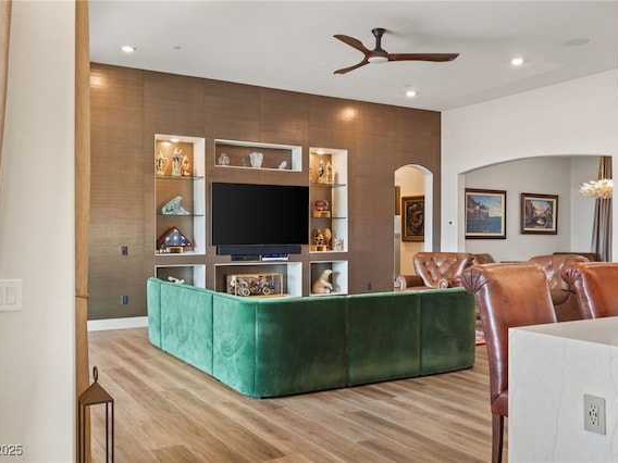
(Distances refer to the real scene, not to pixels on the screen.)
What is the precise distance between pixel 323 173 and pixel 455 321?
476 centimetres

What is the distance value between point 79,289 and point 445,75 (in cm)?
681

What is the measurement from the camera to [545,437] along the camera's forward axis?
6.25ft

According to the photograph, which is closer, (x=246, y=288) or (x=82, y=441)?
(x=82, y=441)

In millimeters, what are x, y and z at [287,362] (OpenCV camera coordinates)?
(-151, 935, 4344)

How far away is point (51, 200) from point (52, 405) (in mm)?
694

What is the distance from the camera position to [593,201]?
12.1 meters

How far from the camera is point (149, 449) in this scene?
11.0 ft

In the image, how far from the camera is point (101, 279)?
7.43 meters

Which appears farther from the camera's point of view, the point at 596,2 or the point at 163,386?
the point at 596,2

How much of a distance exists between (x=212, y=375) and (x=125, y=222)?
10.9 ft

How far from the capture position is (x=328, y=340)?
4496 millimetres

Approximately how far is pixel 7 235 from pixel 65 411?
63 cm

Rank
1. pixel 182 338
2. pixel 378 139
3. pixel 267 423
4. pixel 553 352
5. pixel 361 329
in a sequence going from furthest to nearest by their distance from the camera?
pixel 378 139
pixel 182 338
pixel 361 329
pixel 267 423
pixel 553 352

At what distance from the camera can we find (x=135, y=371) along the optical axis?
5215 millimetres

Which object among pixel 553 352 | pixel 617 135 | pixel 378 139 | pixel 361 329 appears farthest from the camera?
pixel 378 139

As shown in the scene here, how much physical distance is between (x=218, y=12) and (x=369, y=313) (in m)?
3.25

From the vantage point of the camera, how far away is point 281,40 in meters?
6.65

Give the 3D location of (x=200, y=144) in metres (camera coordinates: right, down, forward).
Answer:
(-1.46, -1.18, 8.23)

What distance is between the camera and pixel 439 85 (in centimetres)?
855

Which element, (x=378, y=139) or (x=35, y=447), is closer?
(x=35, y=447)

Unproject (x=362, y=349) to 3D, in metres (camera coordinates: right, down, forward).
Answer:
(0.41, 0.90, 4.66)

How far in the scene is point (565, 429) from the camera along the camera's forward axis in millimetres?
1840
